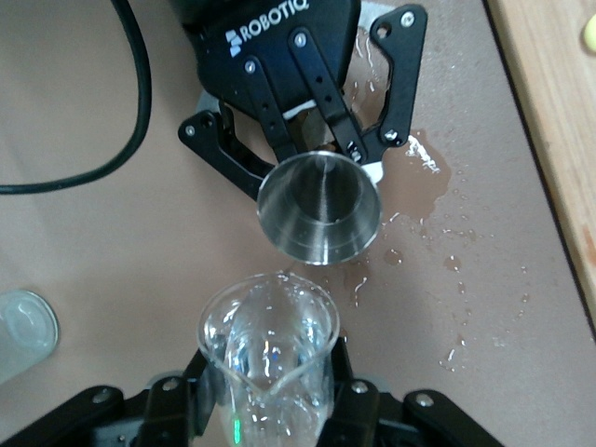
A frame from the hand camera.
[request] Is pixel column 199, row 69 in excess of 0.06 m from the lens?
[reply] Yes.
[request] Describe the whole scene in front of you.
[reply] A black Robotiq gripper at the top holds a shiny metal cup tilted above a clear beaker, which sits between the dark fingers at the bottom of the view. Drops and a puddle of liquid are spread over the brownish-grey surface. A black cable and a translucent container are on the left, and a light wooden surface runs along the right edge.
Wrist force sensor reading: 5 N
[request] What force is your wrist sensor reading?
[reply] 5 N
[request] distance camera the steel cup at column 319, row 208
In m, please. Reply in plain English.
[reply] The camera is 0.156 m from the steel cup at column 319, row 208.
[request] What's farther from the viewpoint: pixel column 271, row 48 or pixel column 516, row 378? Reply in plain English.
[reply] Farther: pixel column 516, row 378
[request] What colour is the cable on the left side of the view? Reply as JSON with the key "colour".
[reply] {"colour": "black"}
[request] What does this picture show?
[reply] It shows a robot gripper holding a metal cup over a clear beaker, with liquid spilled on the surface around them.
